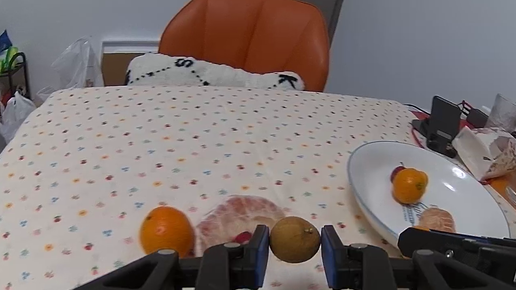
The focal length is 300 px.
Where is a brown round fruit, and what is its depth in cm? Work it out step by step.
Location: (295, 239)
Edges: (294, 216), (294, 263)
Size in pixels = 263 − 216 = 47 px
Real size ≈ 2.5 cm
Distance = focal length × real size / size in pixels = 300 × 2.5 / 47 = 16.0 cm
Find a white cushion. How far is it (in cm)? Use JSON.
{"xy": [215, 77], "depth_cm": 72.9}
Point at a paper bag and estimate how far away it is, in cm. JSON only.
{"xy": [486, 150], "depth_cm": 42.5}
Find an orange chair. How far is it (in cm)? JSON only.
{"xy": [245, 40], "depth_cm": 81.2}
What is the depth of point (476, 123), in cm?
71.9
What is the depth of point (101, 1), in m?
1.193
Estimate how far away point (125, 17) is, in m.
1.308
